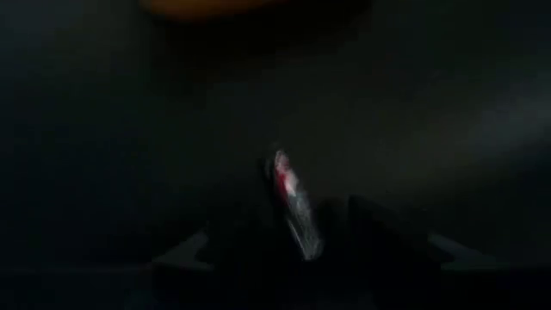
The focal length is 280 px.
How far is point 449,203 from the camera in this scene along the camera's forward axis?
133 millimetres

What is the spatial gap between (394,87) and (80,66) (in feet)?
0.479

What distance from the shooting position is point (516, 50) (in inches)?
6.15

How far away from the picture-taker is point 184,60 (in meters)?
0.127

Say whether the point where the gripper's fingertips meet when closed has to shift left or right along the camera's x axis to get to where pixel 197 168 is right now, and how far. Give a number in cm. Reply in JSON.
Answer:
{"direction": "left", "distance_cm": 4.4}

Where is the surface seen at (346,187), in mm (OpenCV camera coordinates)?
(31, 13, 127)

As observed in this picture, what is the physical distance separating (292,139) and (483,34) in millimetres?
128

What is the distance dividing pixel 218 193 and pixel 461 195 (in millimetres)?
116

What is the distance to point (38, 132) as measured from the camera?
11.2cm

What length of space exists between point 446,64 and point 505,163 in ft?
0.196

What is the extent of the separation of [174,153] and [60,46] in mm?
69

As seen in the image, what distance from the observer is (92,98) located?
11.8cm

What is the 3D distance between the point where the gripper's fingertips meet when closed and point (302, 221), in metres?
0.012

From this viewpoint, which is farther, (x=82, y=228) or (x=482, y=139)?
(x=482, y=139)

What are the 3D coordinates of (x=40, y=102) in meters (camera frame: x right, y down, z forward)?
(-0.098, -0.023, 0.114)

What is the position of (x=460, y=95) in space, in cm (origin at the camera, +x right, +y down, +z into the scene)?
(9.6, -3.3, 14.5)

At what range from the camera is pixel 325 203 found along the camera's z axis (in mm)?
124

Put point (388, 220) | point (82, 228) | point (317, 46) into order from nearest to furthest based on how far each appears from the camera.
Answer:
point (388, 220) < point (82, 228) < point (317, 46)

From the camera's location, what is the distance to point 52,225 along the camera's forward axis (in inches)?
4.22

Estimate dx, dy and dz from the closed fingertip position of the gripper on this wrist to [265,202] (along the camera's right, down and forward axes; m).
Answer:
(-0.015, 0.000, 0.011)

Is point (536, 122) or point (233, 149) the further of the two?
point (536, 122)

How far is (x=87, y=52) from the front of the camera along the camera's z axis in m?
0.121

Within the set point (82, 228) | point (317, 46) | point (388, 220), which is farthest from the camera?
point (317, 46)

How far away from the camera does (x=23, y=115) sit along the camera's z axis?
0.113m

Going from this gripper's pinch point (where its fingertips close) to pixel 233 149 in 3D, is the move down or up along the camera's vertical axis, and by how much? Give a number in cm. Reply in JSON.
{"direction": "up", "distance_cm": 2.3}

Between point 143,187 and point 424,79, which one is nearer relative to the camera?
point 143,187

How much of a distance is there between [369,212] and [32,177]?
0.128 meters
